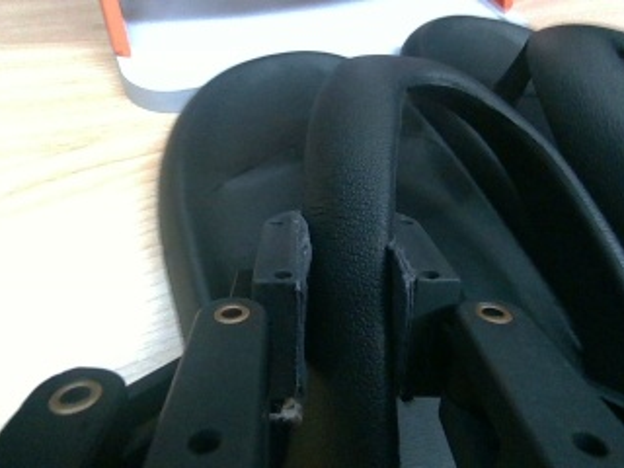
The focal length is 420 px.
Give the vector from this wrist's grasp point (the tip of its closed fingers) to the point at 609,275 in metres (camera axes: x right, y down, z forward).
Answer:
(0.075, 0.004, 0.003)

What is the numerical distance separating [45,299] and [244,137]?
0.10 meters

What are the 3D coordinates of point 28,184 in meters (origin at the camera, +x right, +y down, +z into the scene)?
(-0.110, -0.019, 0.159)

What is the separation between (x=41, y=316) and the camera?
5.13 inches

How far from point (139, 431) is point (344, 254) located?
0.166 feet

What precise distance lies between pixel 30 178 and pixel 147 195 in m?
0.05

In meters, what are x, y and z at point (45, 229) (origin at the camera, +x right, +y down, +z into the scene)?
(-0.096, -0.002, 0.149)

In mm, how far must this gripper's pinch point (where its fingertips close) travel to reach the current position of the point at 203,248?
50

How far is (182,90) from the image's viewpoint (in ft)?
0.62

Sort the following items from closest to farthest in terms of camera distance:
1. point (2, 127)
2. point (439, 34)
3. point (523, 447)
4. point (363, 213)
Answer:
point (523, 447) < point (363, 213) < point (2, 127) < point (439, 34)

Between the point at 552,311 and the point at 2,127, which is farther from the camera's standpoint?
the point at 2,127

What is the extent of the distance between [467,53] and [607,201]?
125mm

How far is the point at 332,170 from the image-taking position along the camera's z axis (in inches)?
4.11

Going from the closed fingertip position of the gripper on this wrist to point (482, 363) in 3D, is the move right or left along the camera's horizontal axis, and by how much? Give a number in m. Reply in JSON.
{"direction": "right", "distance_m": 0.019}

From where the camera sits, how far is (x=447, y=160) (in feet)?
0.60

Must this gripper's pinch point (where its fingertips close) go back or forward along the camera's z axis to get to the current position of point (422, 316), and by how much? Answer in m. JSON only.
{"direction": "back", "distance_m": 0.037}

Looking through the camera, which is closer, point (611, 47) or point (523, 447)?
point (523, 447)

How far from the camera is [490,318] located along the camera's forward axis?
0.234ft

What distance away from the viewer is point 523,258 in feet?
0.53

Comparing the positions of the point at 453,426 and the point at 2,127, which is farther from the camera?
the point at 2,127

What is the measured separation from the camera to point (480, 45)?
8.61 inches

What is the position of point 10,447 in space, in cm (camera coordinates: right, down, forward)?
(-3.6, 2.6, 4.9)

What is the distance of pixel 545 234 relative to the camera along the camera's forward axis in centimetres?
14.6

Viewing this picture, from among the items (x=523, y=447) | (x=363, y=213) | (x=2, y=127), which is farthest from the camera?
(x=2, y=127)

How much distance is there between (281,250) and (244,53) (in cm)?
16.1

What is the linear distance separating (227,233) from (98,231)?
0.05m

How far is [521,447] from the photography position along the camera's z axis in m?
0.05
